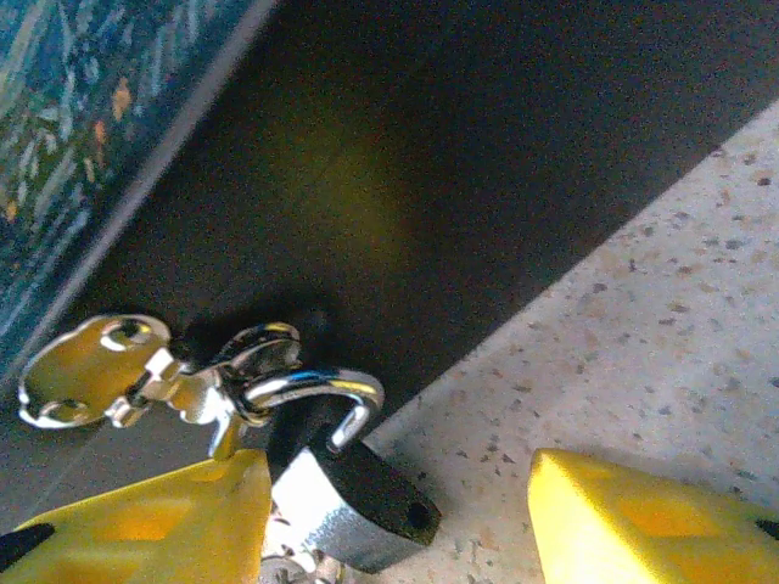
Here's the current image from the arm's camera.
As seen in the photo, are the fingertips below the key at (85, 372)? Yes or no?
Yes.

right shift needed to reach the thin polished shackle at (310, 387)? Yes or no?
no

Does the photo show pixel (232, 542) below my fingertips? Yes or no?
Yes.

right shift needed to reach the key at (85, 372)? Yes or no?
no

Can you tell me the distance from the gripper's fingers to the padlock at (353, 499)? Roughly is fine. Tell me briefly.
The padlock at (353, 499) is located 1 centimetre from the end effector's fingertips.

